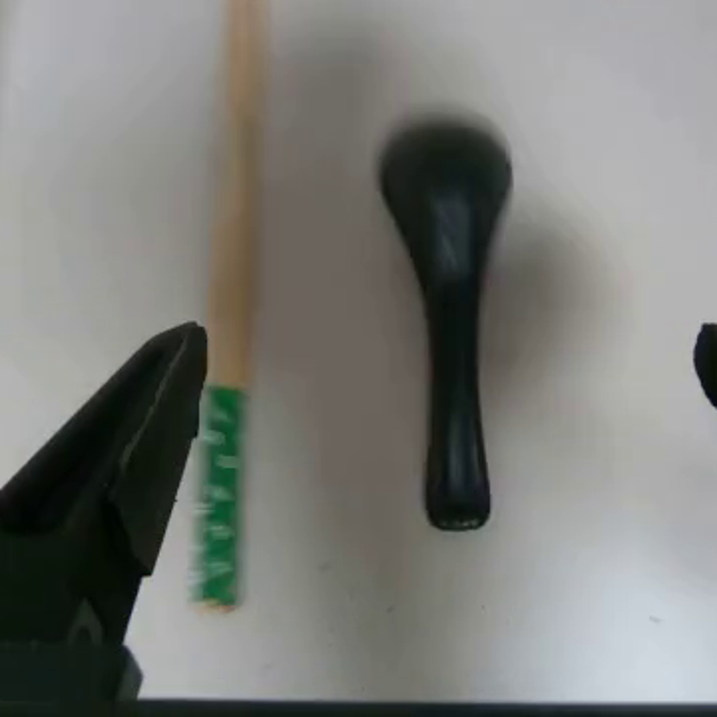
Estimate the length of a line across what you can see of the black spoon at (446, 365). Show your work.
Actual span: about 14.3 cm
Edges: (446, 122), (446, 528)
Span in pixels = 528 - 122 = 406 px
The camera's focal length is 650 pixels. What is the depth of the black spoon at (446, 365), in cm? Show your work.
Distance = focal length * actual span / span in pixels = 650 * 14.3 / 406 = 22.9 cm
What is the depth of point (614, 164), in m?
0.236
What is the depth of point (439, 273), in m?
0.227
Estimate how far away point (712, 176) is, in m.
0.234
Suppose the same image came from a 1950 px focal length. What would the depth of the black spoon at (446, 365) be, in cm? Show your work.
Distance = focal length * actual span / span in pixels = 1950 * 14.3 / 406 = 68.7 cm
